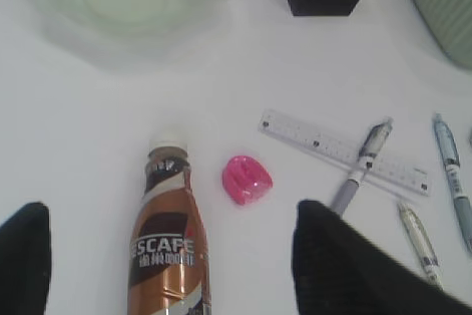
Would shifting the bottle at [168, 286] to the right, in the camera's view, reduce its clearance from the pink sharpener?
yes
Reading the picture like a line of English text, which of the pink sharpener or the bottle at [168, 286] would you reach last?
the pink sharpener
